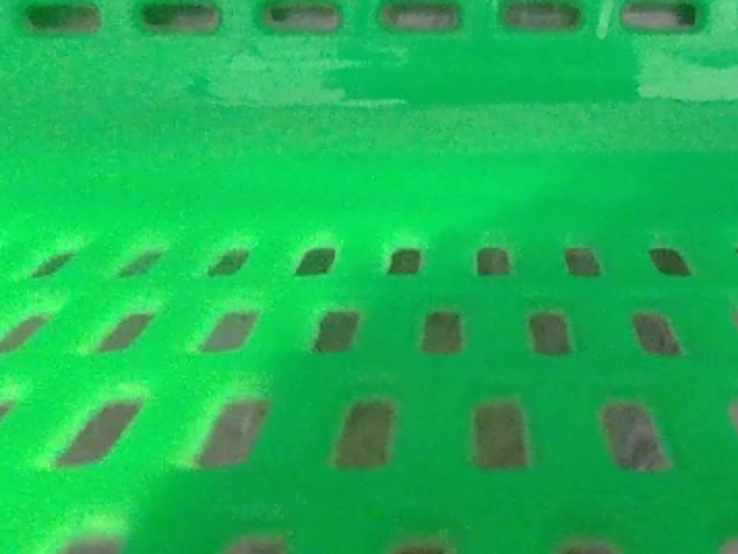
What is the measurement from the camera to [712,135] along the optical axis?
8.3 centimetres

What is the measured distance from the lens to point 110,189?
0.091 metres

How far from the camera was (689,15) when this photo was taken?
0.083 meters

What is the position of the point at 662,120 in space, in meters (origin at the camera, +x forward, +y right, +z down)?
(0.084, 0.031, -0.017)

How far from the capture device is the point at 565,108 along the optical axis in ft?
0.283

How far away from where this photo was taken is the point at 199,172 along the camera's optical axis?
3.57 inches

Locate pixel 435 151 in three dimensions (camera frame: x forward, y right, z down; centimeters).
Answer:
(8.9, 0.7, -1.4)

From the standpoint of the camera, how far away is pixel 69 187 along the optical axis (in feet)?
0.300

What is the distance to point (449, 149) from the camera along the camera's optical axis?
0.291ft

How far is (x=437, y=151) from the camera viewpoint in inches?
3.49

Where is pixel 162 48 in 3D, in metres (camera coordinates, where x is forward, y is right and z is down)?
(0.089, -0.022, -0.024)

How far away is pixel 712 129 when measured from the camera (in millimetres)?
83
